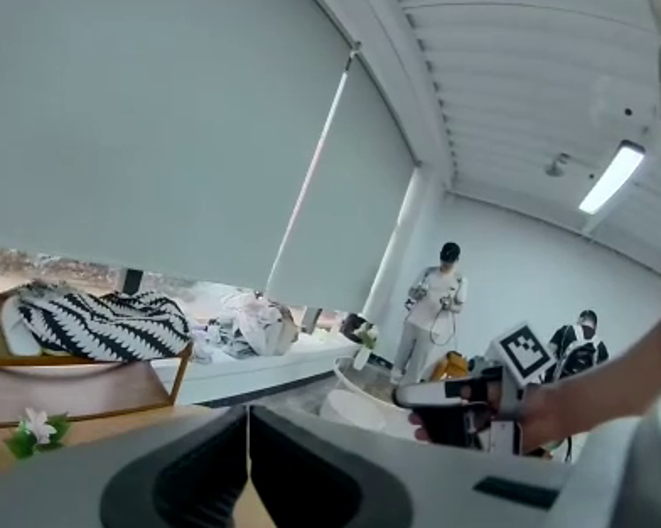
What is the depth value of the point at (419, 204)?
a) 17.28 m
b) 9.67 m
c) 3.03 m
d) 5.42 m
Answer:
c
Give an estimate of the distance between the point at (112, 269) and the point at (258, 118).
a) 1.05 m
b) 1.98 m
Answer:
a
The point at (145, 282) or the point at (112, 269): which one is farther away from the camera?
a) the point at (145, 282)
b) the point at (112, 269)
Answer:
a
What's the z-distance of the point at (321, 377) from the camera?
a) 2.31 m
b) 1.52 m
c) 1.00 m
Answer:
a
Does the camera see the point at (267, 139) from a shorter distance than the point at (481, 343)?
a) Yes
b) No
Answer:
a
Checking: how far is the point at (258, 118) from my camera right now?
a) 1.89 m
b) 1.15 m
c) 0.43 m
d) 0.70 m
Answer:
b
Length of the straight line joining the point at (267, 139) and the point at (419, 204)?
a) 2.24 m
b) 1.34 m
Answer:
a
